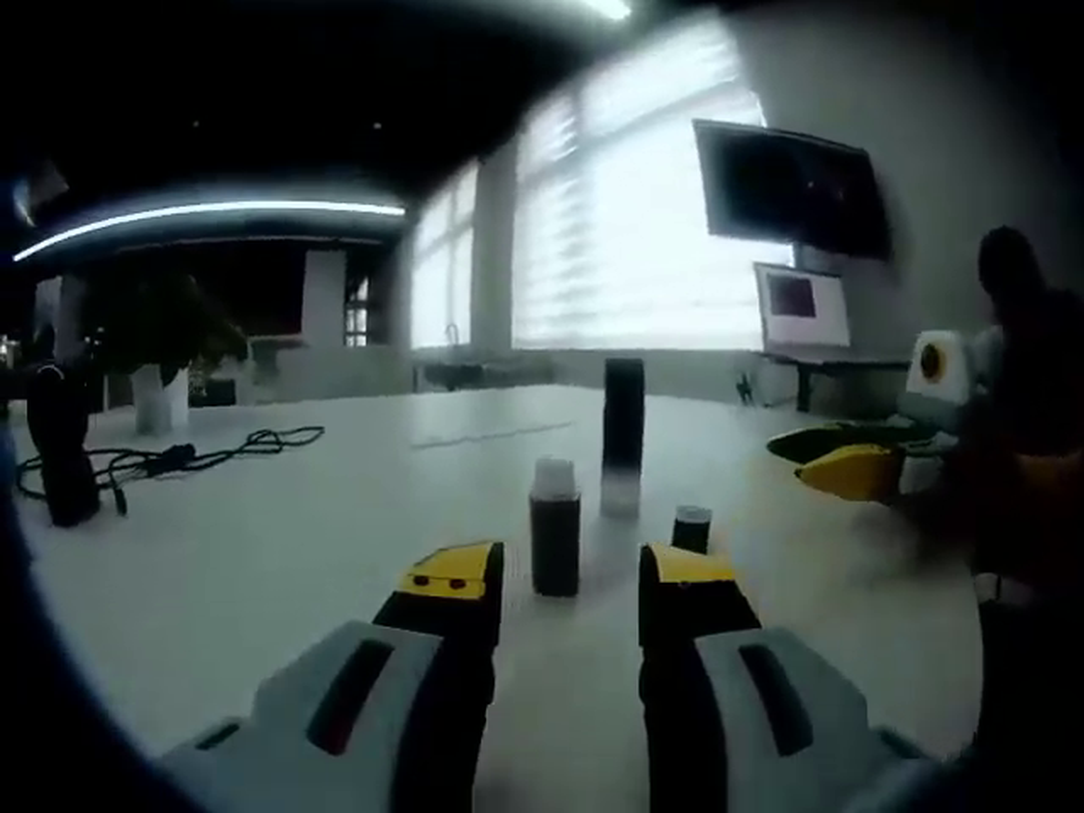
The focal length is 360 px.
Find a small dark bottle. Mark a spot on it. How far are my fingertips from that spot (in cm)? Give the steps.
Where the fingertips would meet: at (546, 531), depth ≈ 12.4 cm
Small dark bottle: at (554, 498), depth ≈ 16.3 cm
Forward = object depth - fingertip depth = 16.3 - 12.4 = 3.9 cm
Right of the fingertips ≈ 0.3 cm
Down from the fingertips ≈ -0.1 cm
Straight-line distance = √(forward² + right² + down²) = √(3.9² + 0.3² + (-0.1)²) = 3.9 cm
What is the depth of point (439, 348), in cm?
325.3
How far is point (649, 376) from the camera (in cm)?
155.5
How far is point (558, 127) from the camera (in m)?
1.895
